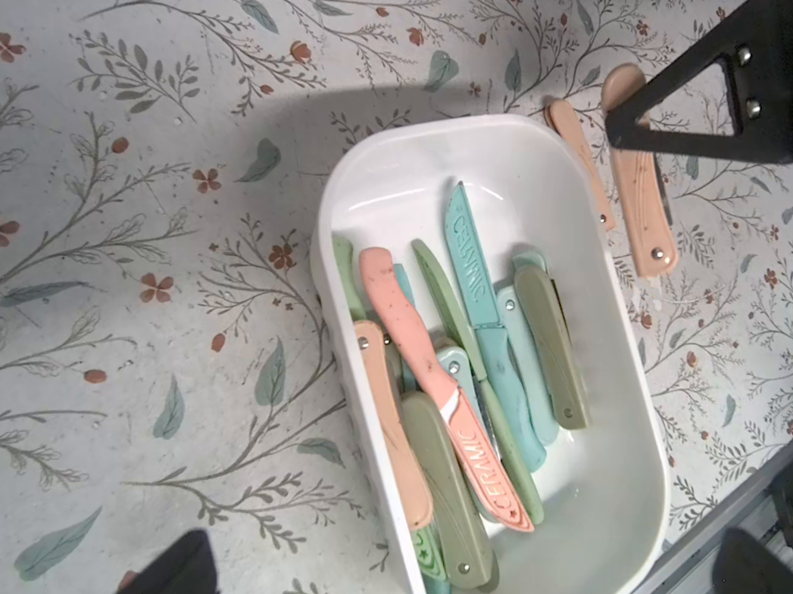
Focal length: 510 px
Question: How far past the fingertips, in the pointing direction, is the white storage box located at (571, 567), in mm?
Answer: That'd be 126 mm.

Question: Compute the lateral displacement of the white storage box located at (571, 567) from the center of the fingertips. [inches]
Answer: My estimate is 2.5 in to the right.

